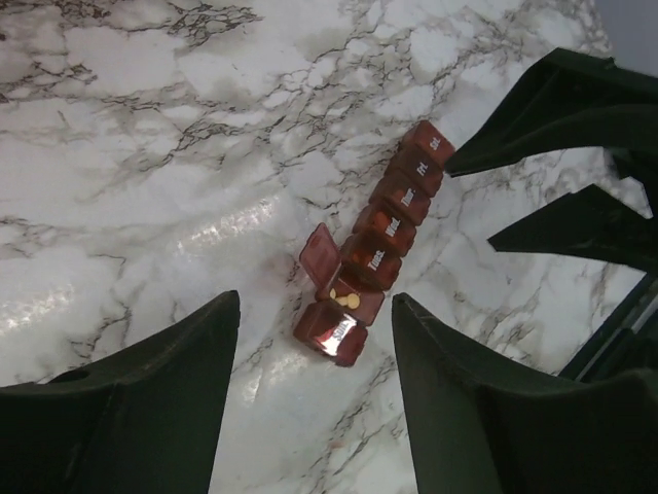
The spot at pixel (182, 257) lies at roughly 0.230 m from the camera.
The 3D distance between the spot at pixel (432, 369) and the spot at pixel (495, 221) comes to 0.319 m.
The segment joining the spot at pixel (86, 110) and the spot at pixel (375, 15) has a length of 0.247 m.
The spot at pixel (340, 283) sits 0.259 m from the camera.
Straight-line distance, the spot at pixel (558, 336) to the spot at pixel (340, 283): 0.269 m.
The estimated depth of the spot at pixel (432, 369) from the camera is 0.091 m.
From the viewpoint of this photo, the spot at pixel (495, 221) is 0.377 m away.
